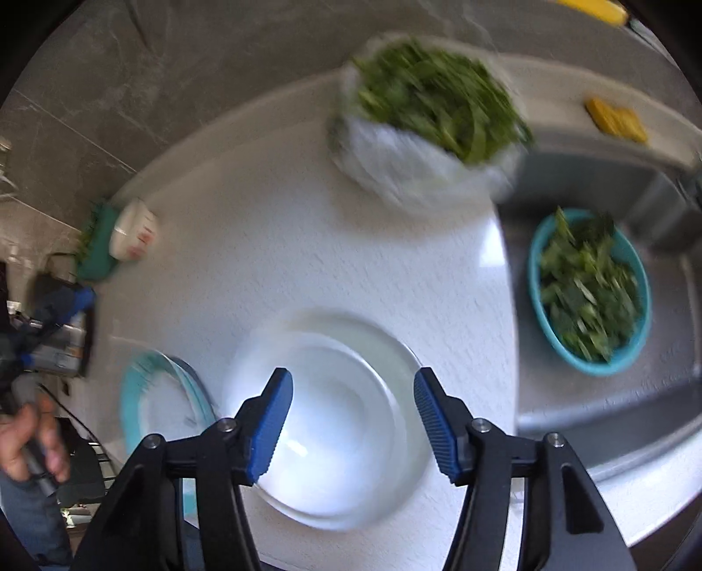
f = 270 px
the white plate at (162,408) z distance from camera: 27.6 cm
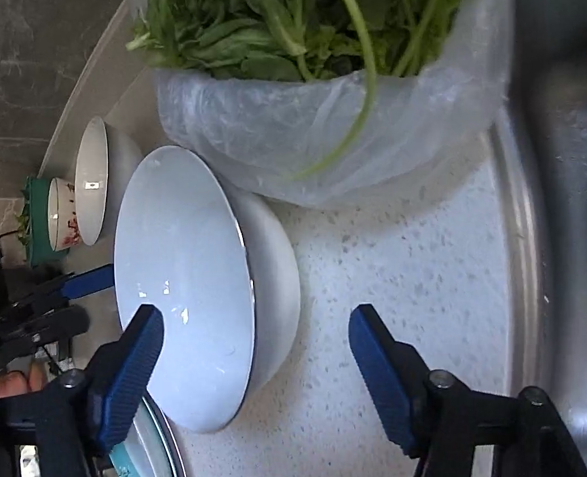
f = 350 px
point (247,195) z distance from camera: 14.7 cm
